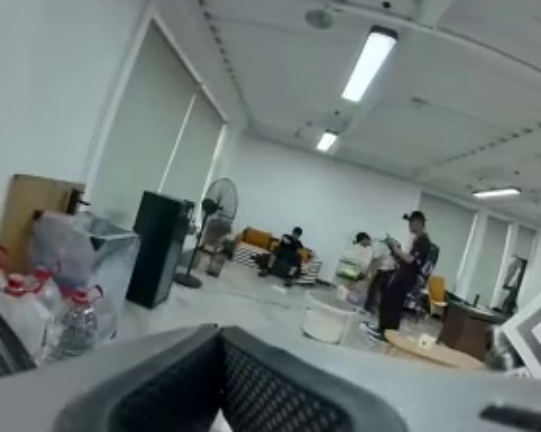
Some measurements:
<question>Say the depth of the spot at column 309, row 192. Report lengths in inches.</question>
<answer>Approx. 214.4 inches</answer>
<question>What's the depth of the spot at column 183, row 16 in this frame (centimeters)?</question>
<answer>Approx. 224.9 centimeters</answer>
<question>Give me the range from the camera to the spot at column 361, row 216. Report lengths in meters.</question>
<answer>Approx. 5.447 meters</answer>
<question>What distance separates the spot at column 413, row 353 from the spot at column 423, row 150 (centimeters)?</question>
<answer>Approx. 338.2 centimeters</answer>
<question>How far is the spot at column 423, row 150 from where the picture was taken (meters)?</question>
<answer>Approx. 4.561 meters</answer>
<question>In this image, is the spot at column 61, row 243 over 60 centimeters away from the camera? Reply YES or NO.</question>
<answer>YES</answer>
